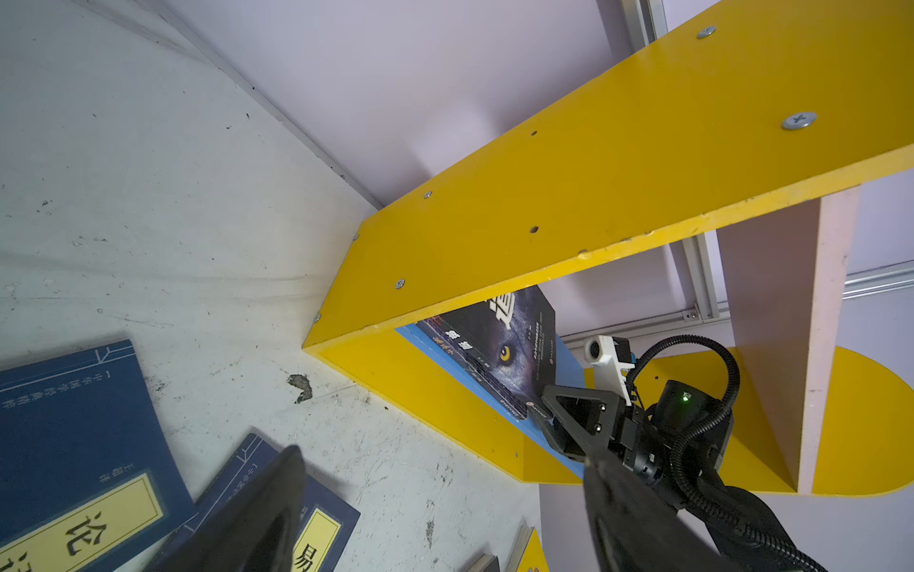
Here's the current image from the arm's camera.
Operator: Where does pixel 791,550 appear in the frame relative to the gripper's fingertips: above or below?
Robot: In the frame, pixel 791,550 is below the gripper's fingertips.
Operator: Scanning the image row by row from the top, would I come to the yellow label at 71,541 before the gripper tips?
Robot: No.
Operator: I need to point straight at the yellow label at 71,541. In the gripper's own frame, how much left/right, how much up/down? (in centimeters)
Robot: Move the gripper 21.9 centimeters left and 12.3 centimeters down.
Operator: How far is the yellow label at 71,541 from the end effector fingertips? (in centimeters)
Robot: Something like 25.5 centimeters.
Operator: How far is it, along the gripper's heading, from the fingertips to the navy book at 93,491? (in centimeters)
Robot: Approx. 6.6 centimeters.
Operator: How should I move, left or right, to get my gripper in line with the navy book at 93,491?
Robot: Easy: left.
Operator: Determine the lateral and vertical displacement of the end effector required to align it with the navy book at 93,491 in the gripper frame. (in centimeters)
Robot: The sideways and vertical offset from the gripper's axis to the navy book at 93,491 is 22.1 centimeters left and 11.3 centimeters down.
